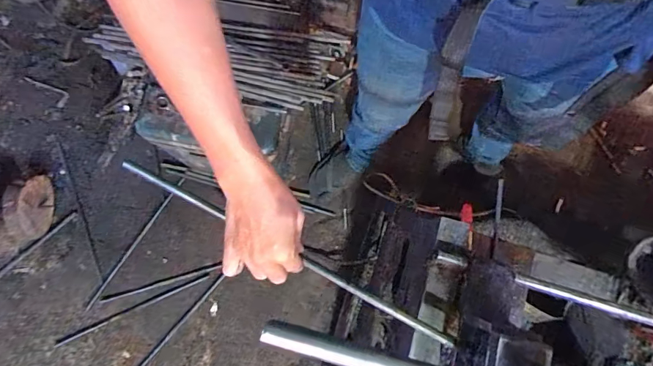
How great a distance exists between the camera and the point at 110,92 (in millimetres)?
1338

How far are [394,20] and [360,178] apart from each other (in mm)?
791

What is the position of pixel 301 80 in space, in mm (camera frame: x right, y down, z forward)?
(-55, -225, 911)

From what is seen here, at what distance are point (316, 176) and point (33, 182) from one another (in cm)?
77.5

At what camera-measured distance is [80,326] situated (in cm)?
117.6

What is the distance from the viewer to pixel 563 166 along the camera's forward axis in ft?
4.234

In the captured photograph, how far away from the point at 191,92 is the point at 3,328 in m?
1.262

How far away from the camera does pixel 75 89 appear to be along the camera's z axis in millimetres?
1307

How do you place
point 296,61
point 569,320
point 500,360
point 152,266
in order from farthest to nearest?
point 152,266 > point 569,320 > point 296,61 > point 500,360

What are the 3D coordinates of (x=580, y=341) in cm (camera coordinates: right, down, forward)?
(64.3, 40.1, 105.7)

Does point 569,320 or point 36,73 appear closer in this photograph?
point 569,320

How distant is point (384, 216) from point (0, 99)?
1241mm

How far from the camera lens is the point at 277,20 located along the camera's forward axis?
0.943 meters

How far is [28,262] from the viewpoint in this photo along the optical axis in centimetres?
120.8

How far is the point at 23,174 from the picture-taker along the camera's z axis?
121.4 cm

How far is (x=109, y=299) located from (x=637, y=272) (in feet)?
4.060

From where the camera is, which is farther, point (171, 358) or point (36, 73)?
point (36, 73)

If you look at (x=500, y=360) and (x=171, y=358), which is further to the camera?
(x=171, y=358)

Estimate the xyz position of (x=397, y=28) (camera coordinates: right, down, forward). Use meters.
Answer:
(0.081, -0.178, 0.476)

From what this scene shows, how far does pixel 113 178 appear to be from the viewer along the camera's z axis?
1.277 meters

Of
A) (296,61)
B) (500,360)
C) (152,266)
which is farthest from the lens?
(152,266)

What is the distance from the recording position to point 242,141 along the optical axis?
0.384 metres

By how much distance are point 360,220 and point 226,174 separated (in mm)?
883
